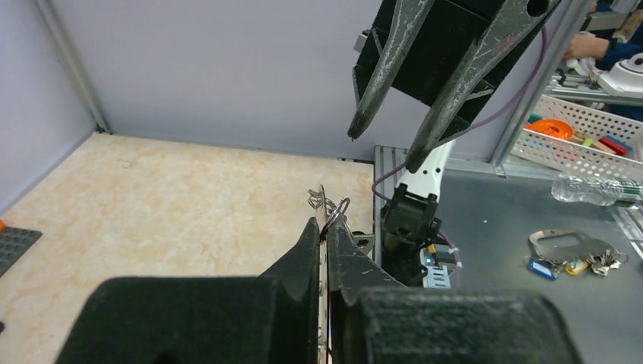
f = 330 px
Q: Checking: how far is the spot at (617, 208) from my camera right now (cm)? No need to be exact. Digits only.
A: 70
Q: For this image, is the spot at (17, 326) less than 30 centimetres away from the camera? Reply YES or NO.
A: NO
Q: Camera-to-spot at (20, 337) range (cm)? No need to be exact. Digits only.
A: 46
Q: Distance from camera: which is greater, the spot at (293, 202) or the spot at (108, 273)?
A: spot at (293, 202)
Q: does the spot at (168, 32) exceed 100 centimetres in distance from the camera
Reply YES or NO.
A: NO
